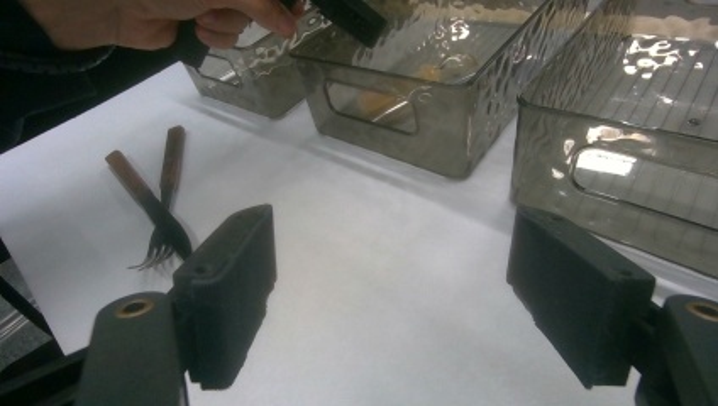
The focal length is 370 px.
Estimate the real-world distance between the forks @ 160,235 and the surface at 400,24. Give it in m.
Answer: Around 0.308 m
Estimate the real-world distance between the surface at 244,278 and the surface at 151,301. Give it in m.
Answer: Around 0.018 m
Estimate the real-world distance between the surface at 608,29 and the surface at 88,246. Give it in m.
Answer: Around 0.443 m
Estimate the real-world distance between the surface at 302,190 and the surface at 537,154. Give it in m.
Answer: Around 0.169 m
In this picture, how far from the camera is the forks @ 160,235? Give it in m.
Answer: Around 0.281 m
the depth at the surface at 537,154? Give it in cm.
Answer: Around 20.2 cm
